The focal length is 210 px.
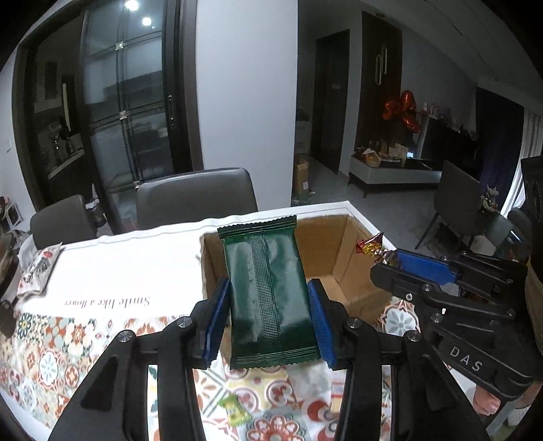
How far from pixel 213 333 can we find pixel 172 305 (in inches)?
12.69

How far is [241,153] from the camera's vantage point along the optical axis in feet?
4.02

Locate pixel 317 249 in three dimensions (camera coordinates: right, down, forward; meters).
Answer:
(0.082, 0.032, 0.345)

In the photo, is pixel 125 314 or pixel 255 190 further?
pixel 255 190

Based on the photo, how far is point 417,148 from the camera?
2.30 meters

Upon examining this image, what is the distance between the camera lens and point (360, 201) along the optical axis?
2134 millimetres

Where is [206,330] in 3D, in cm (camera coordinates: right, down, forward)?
(-2.7, 4.2, 7.9)

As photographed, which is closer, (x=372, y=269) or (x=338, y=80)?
(x=372, y=269)

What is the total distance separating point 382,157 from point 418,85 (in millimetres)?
1380

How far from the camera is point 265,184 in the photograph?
1.40m

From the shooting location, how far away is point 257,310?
0.11 metres

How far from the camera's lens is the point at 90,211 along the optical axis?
154.7cm

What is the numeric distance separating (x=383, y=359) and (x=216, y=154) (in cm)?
128.8

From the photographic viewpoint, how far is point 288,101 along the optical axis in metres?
1.09

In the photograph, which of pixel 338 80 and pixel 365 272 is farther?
pixel 338 80

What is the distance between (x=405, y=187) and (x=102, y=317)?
3.13 m

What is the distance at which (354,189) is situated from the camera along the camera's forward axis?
7.802 ft

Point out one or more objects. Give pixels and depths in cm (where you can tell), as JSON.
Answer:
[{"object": "small lime-green sweet", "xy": [234, 410]}, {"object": "cardboard box", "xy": [343, 268], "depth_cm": 35.7}, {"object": "dark green wrapper", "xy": [268, 299], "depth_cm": 11.2}, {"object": "crumpled white snack bag", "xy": [39, 268]}, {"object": "table", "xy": [112, 268], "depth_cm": 40.5}]
